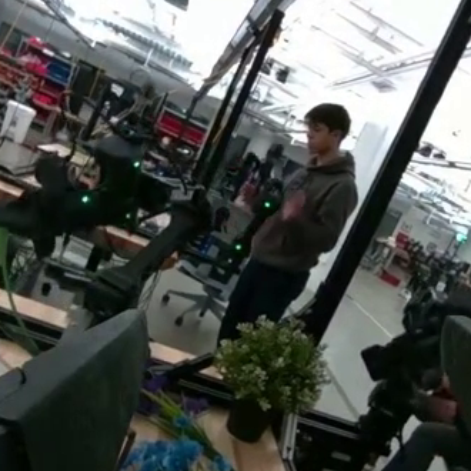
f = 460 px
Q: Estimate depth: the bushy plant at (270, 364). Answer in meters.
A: Roughly 0.747 m.
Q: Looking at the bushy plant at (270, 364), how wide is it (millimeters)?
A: About 187 mm across.
